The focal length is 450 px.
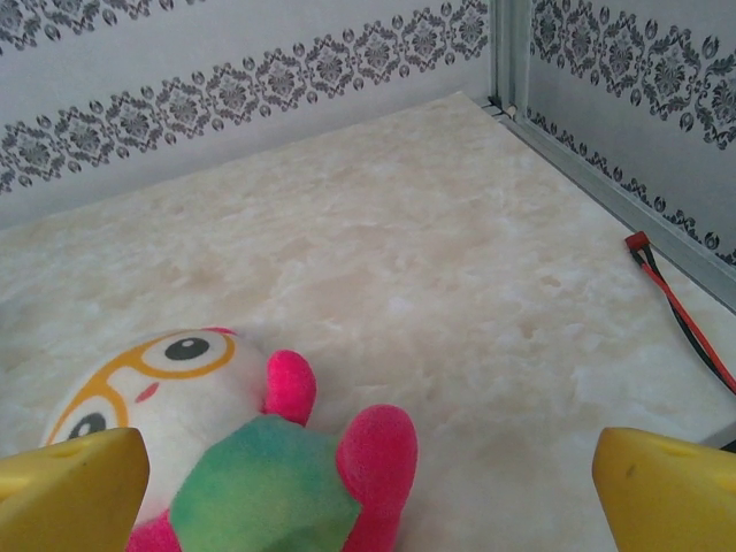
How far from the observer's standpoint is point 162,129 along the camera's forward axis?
0.536m

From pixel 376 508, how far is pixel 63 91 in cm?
54.3

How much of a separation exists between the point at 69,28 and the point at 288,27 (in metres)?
0.221

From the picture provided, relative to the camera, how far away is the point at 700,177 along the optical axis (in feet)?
1.171

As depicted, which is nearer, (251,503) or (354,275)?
(251,503)

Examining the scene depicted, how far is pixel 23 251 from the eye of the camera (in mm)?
497

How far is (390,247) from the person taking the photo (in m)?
0.381

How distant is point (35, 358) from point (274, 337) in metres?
0.207

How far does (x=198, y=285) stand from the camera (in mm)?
393

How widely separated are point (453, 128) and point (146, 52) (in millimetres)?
347

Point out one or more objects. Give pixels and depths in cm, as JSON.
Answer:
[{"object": "plush toy", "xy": [230, 449], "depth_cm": 19.5}]

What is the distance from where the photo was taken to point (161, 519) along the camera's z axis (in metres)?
0.188

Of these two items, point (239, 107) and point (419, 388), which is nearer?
point (419, 388)

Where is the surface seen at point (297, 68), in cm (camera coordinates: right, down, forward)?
(-8.4, -25.1, 53.1)

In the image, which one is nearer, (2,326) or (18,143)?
(2,326)

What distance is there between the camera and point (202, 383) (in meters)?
0.218

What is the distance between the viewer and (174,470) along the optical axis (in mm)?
190

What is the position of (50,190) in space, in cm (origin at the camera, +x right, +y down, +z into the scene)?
(-38.9, -11.1, 54.7)
